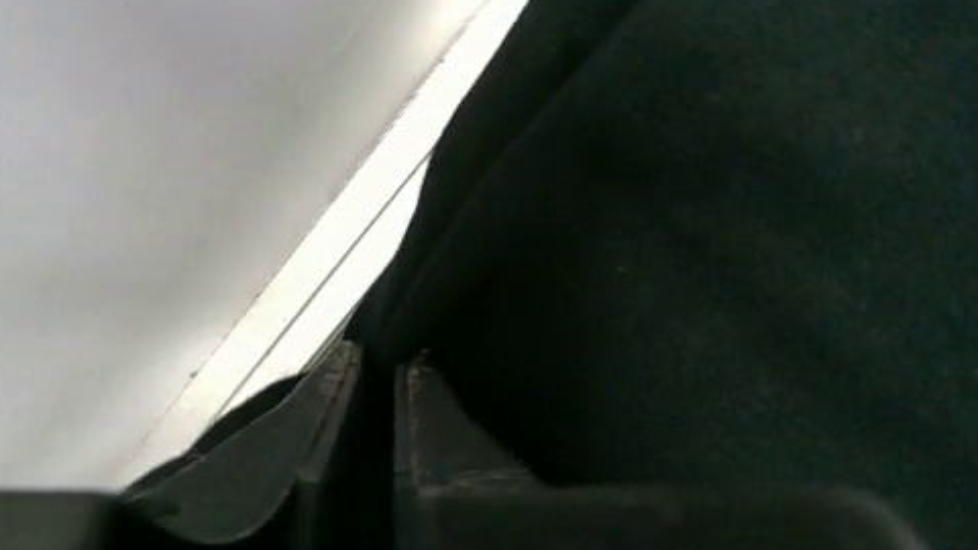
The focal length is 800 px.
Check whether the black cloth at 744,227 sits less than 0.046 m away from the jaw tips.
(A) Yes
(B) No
B
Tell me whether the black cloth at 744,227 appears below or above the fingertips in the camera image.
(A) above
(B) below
A
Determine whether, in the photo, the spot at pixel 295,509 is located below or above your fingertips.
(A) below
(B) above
A
